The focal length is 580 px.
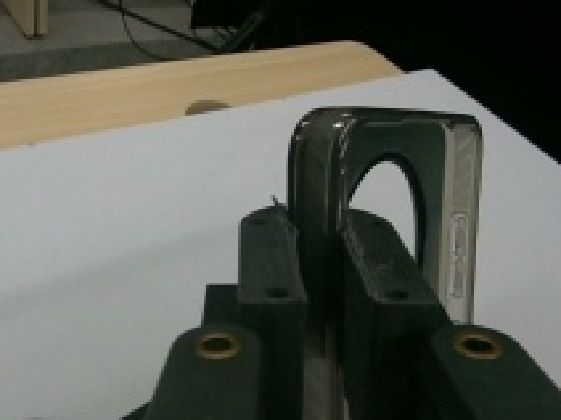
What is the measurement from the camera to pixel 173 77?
0.476 metres

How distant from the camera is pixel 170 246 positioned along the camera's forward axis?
0.319 metres

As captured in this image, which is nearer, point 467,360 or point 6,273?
point 467,360

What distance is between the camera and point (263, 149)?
15.87 inches

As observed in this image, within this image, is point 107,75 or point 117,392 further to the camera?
point 107,75

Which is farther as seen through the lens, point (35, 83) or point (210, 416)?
point (35, 83)

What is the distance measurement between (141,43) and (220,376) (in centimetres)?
180.6

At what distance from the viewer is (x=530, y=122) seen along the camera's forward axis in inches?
40.79

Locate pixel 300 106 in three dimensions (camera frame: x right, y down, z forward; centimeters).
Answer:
(1.5, -8.1, 45.5)

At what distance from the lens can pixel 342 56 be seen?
0.591 m

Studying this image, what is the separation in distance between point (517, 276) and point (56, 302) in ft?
0.929

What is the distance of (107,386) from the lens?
250 mm

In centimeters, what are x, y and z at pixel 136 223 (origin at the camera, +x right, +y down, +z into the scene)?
(-8.2, 0.8, 32.4)

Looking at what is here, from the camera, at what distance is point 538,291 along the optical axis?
1.224ft

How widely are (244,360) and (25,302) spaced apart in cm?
23.4

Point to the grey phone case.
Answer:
(392, 183)

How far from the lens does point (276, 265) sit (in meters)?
0.089

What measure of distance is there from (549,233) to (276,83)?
255 mm
